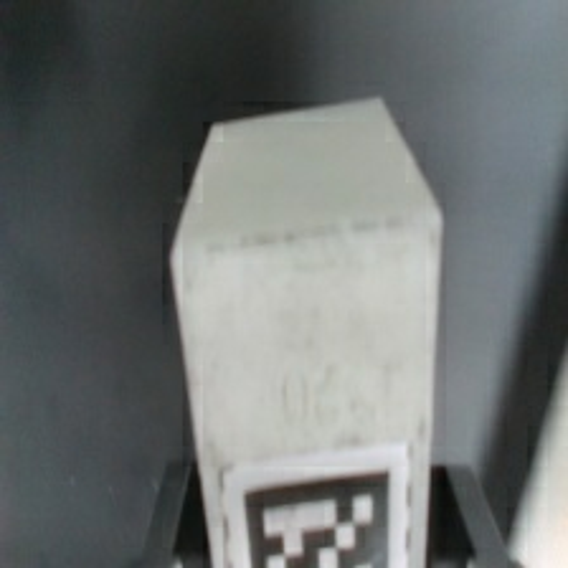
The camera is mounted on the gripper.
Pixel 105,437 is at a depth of 13 cm.
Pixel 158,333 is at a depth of 12 cm.
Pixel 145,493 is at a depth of 13 cm.
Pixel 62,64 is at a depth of 10 cm.
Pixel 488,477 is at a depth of 13 cm.
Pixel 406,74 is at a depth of 10 cm.
